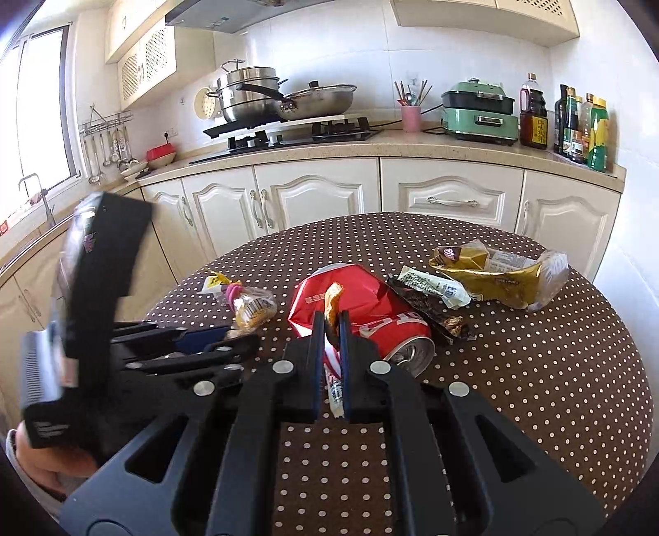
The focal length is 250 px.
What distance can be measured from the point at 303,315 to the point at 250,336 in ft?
0.145

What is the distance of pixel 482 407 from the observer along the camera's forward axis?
0.176ft

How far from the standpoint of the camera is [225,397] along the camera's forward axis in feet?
0.216

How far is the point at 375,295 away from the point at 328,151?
0.570 meters

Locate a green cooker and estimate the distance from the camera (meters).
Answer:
(480, 111), 0.559 meters

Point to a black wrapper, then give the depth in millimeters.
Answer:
[428,307], 199 millimeters

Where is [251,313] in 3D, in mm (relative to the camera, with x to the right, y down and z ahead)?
(-70, 53, 212)

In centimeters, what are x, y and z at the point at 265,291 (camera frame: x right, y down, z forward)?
(-6.1, 3.5, 23.2)

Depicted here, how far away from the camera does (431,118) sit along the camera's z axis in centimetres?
96.8

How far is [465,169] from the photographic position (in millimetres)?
568

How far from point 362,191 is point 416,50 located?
80.4 centimetres

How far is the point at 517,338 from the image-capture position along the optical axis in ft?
0.551

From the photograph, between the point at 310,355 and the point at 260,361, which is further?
the point at 260,361

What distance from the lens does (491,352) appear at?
0.164 m

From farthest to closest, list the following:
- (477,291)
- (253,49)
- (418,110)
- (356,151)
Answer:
(253,49)
(418,110)
(356,151)
(477,291)

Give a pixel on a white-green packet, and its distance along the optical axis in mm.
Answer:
(433,284), 235 mm

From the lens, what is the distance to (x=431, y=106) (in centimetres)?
94.1

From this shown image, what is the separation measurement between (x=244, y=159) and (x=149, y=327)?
734 mm

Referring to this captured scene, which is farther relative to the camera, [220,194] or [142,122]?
[142,122]

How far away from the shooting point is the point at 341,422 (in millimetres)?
140

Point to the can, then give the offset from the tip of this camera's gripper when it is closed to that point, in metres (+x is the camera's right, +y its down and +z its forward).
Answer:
(370, 313), offset (0.029, 0.007, 0.056)
